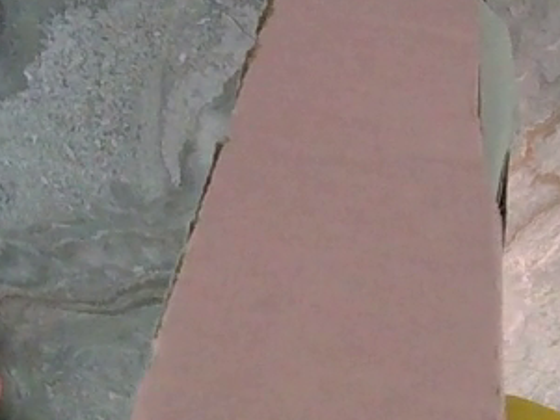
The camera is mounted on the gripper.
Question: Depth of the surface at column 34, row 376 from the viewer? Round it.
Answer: about 39cm

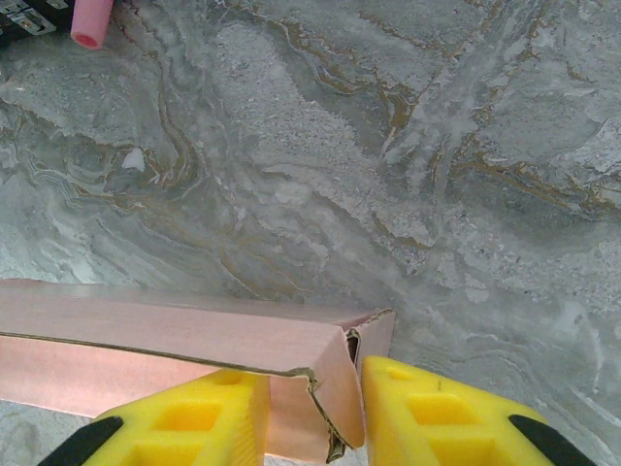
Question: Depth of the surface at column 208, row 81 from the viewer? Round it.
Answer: about 29cm

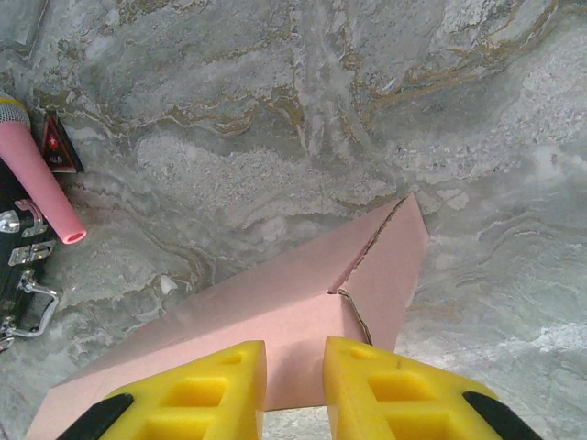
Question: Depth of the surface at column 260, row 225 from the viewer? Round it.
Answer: about 27cm

